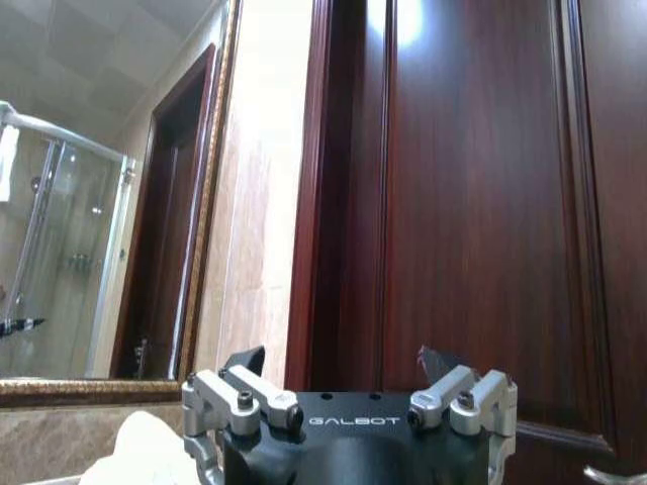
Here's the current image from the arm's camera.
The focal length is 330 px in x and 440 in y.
Report the depth value at point (474, 179). Reply in plain English.
The camera is separated from point (474, 179) by 69.0cm.
What's the distance between point (474, 179) and point (29, 230)? Reply in plain English.
The segment joining point (474, 179) and point (29, 230) has a length of 91.1cm.
Which of point (29, 230) and point (349, 185) is at the front, depth-wise? Reply in plain English.
In the depth comparison of point (29, 230) and point (349, 185), the closer one is point (29, 230).
How far off is point (498, 201) from whoever took this picture? Reply in plain English.
Along the camera's viewing axis, point (498, 201) is 65.0cm out.
How far does point (349, 185) sit from point (624, 297)? Reply in plain English.
The 3D distance between point (624, 297) and point (349, 185) comes to 59.7cm.
Could you estimate how far point (203, 132) is from the camera? Reply in plain English.
The depth of point (203, 132) is 105.0cm.
